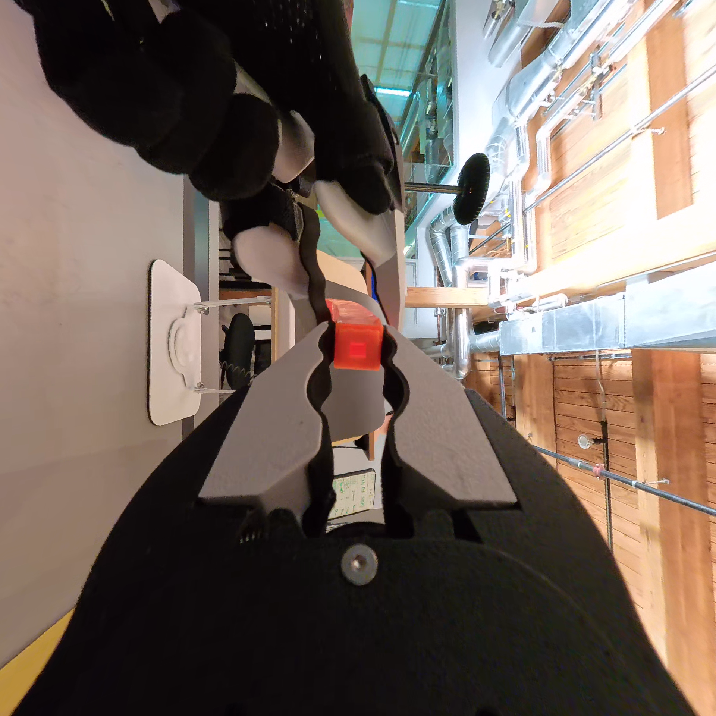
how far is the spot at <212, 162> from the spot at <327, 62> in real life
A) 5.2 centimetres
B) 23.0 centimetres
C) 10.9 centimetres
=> A
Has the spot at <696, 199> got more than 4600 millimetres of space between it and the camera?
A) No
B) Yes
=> A
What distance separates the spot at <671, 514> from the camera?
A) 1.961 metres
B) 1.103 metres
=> A
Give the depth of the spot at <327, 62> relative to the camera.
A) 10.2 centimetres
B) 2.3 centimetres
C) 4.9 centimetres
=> A
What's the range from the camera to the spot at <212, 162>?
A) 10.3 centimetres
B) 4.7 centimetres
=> A
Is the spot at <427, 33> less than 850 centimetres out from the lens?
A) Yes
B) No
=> A
